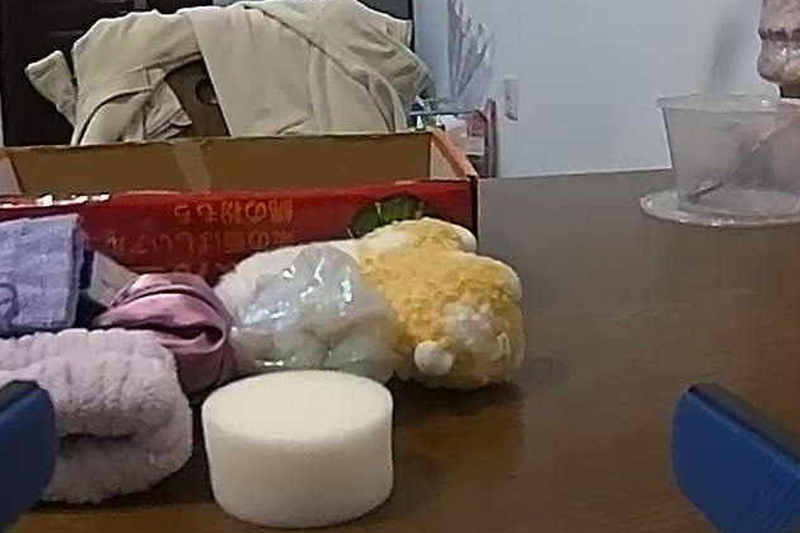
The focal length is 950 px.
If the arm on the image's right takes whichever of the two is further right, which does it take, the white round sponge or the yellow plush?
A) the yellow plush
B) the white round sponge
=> A)
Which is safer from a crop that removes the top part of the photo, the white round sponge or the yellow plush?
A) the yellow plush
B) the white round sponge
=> B)
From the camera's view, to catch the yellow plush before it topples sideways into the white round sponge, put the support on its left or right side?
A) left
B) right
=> A)
